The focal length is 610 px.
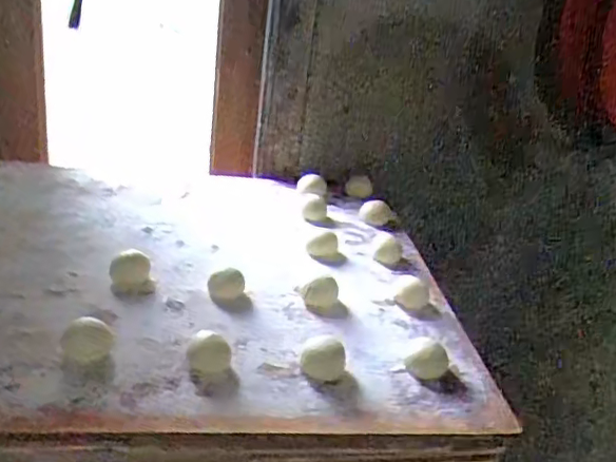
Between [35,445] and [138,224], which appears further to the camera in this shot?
[138,224]

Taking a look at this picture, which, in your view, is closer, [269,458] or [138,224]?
[269,458]

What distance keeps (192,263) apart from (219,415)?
7.76 inches

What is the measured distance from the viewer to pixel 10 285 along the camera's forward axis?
50.1 cm

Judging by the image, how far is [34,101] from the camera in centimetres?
81.8

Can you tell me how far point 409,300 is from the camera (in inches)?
21.27

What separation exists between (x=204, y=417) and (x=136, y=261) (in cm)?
17.8

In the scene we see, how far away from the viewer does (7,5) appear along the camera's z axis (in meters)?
0.735

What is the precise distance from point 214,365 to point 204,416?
0.043 m

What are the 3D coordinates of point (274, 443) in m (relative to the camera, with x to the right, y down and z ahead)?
(-0.021, 0.136, 0.390)

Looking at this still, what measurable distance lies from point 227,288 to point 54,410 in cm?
17.6

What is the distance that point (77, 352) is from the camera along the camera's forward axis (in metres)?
0.424

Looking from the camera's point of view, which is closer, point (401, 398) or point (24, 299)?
point (401, 398)

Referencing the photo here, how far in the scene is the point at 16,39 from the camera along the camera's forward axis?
76.2 centimetres

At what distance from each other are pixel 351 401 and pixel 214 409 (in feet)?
0.309

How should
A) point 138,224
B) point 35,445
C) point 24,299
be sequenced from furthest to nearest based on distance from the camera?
point 138,224, point 24,299, point 35,445

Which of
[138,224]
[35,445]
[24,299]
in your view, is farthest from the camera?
[138,224]

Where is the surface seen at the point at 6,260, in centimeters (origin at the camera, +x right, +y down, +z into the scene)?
(-26.8, 2.6, 54.0)

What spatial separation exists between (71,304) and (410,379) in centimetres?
27.2

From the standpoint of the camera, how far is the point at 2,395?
38.6 centimetres

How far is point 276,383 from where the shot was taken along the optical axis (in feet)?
1.412

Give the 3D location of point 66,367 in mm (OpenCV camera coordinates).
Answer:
(-164, 93, 413)

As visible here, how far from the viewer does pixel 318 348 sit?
1.449 feet
